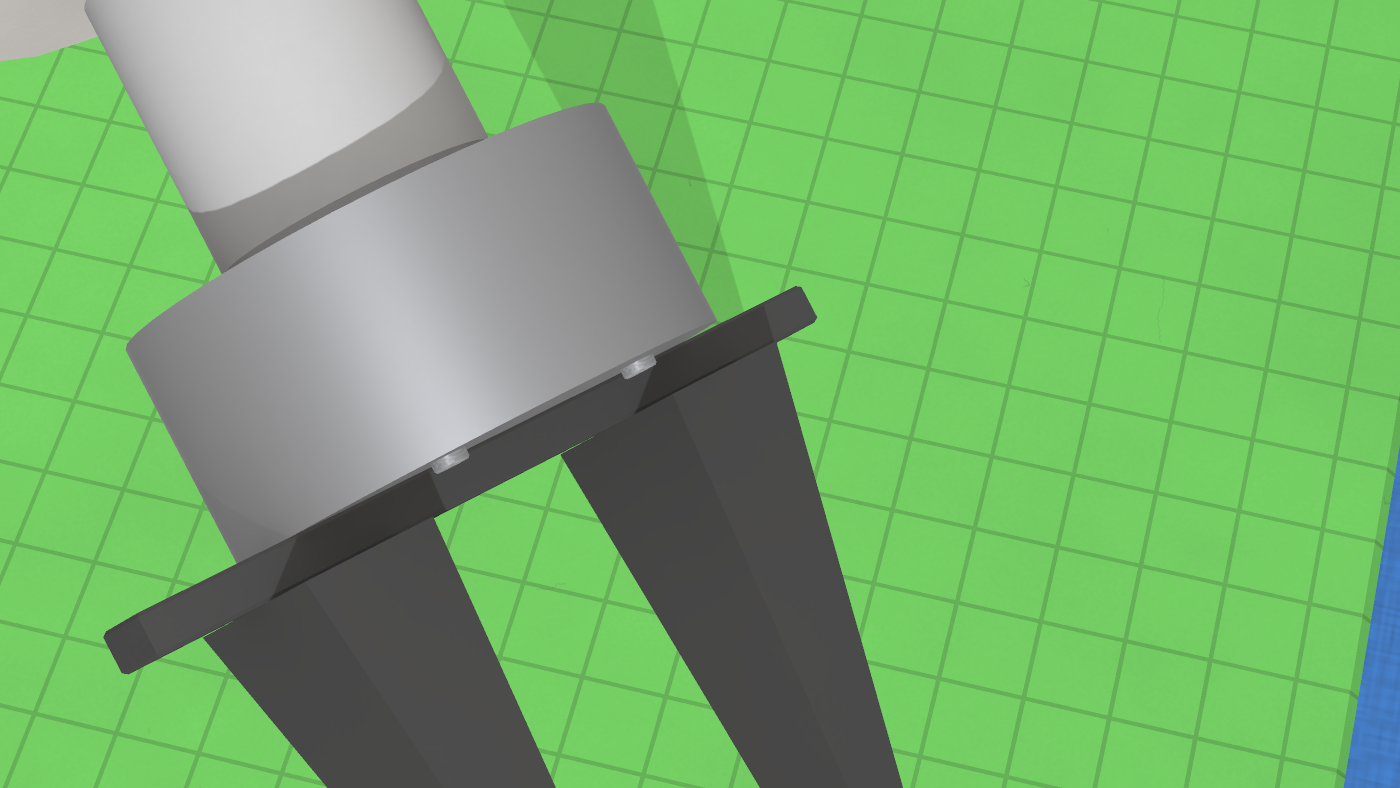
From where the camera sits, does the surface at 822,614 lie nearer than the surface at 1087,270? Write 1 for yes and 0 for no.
1
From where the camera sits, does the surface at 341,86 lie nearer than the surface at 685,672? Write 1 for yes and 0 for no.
1
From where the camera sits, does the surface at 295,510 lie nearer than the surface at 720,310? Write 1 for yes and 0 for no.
1
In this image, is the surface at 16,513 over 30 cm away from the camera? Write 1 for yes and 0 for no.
1
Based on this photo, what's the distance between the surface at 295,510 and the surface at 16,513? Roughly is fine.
Straight line: 25 cm.
